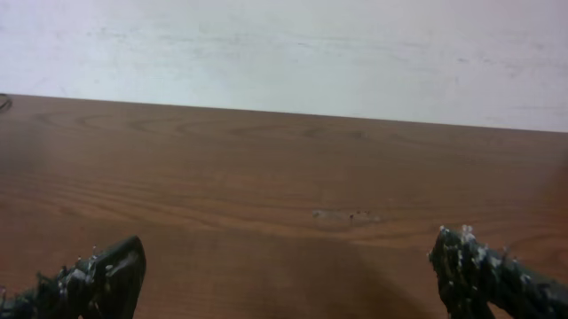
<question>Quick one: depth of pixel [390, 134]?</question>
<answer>544 mm</answer>
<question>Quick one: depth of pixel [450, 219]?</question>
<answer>350 mm</answer>
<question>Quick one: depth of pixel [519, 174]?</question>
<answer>441 mm</answer>
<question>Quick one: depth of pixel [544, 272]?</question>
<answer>288 mm</answer>
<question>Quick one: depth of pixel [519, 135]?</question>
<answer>557 mm</answer>
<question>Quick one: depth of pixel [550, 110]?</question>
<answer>557 mm</answer>
